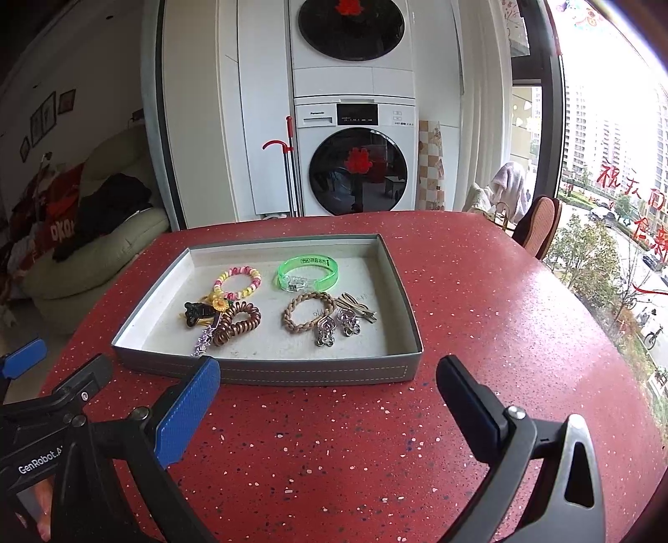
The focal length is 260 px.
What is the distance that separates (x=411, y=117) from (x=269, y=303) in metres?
1.191

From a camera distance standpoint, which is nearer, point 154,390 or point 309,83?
point 154,390

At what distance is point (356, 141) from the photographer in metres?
1.074

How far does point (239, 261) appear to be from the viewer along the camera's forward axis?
35.9 cm

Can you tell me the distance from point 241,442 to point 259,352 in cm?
8.6

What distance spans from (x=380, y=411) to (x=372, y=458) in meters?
0.039

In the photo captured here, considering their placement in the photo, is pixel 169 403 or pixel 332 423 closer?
pixel 169 403

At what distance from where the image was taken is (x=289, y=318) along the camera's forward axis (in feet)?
0.821

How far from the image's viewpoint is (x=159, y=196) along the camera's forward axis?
111.3cm

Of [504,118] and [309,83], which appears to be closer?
[504,118]

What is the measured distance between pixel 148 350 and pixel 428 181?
4.579 ft

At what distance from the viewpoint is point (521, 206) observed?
26.88 inches

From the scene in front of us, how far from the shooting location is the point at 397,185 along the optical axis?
3.945ft

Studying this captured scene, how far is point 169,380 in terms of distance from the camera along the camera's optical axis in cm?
19.6

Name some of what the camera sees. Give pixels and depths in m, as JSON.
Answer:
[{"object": "grey tray", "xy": [292, 372], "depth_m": 0.182}]

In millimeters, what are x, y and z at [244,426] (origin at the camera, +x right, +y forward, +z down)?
(-62, 165, 106)

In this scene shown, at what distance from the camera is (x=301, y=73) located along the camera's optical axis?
2.868ft

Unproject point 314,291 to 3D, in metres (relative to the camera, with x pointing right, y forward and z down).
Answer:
(-0.014, 0.285, 0.007)
